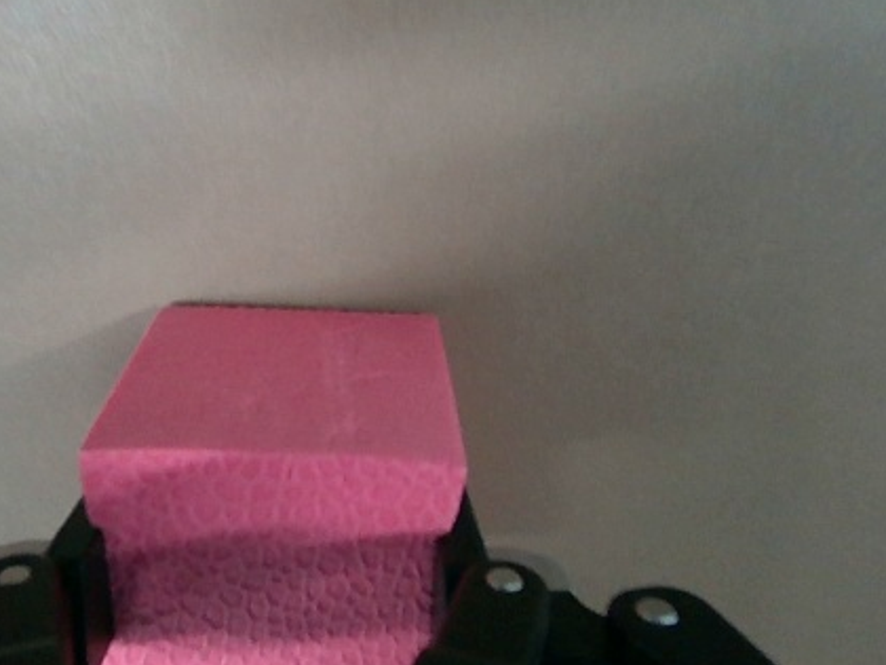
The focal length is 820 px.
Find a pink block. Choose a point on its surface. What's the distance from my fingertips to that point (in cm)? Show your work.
Where the fingertips would meet: pixel (280, 529), depth ≈ 16.4 cm
Pink block: pixel (275, 459), depth ≈ 12.8 cm
Ahead = object depth - fingertip depth = 12.8 - 16.4 = -3.6 cm
Right of the fingertips ≈ 0.1 cm
Down from the fingertips ≈ -2.5 cm
Straight-line distance = √(ahead² + right² + down²) = √((-3.6)² + 0.1² + (-2.5)²) = 4.4 cm
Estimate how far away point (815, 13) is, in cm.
16.4
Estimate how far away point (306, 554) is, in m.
0.13
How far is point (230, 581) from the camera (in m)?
0.14
